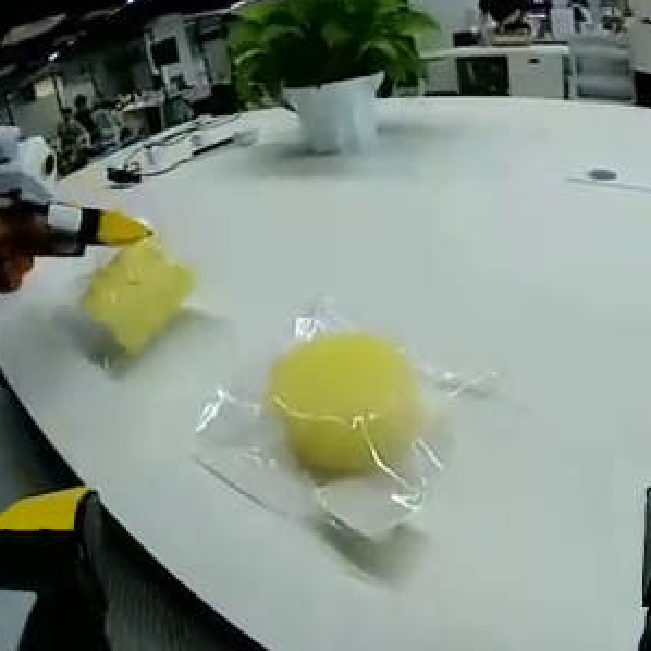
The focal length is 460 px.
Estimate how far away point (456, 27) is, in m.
4.66
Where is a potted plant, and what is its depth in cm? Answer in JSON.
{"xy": [314, 51], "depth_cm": 66.1}
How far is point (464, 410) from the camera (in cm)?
25.4
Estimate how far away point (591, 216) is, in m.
0.45
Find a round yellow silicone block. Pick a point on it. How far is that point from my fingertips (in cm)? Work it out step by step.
Where the fingertips would meet: at (411, 481), depth ~ 12.8 cm
Round yellow silicone block: at (342, 390), depth ~ 22.6 cm
Forward = object depth - fingertip depth = 22.6 - 12.8 = 9.8 cm
Right of the fingertips ~ -2.6 cm
Down from the fingertips ~ -0.7 cm
Straight-line distance = sqrt(forward**2 + right**2 + down**2) = sqrt(9.8**2 + (-2.6)**2 + (-0.7)**2) = 10.2 cm
